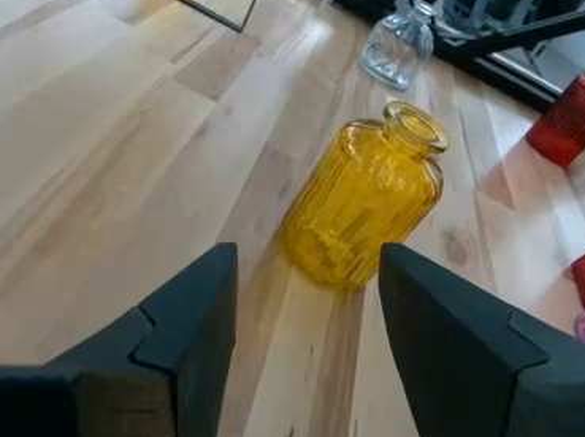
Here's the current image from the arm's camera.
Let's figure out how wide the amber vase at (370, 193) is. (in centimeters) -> 6 cm
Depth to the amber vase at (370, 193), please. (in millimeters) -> 250 mm
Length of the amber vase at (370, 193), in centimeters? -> 10 cm
